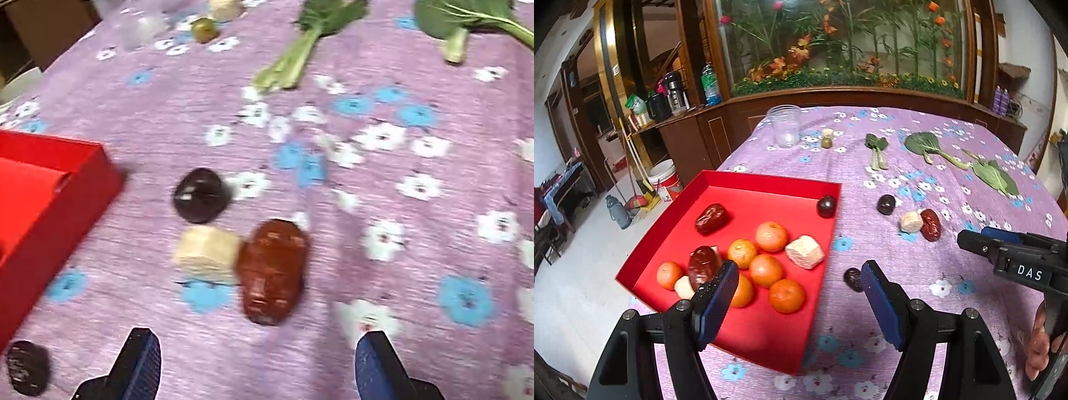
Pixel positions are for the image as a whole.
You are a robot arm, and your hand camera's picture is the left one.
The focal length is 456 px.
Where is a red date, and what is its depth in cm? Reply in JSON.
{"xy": [274, 270], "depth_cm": 17.7}
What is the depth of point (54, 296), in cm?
22.9
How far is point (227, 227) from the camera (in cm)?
22.8
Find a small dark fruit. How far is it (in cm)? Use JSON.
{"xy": [27, 367], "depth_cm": 18.5}
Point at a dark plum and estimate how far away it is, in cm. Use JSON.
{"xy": [200, 195], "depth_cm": 22.5}
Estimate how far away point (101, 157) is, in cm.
25.5
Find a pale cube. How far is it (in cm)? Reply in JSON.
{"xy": [227, 8], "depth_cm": 40.3}
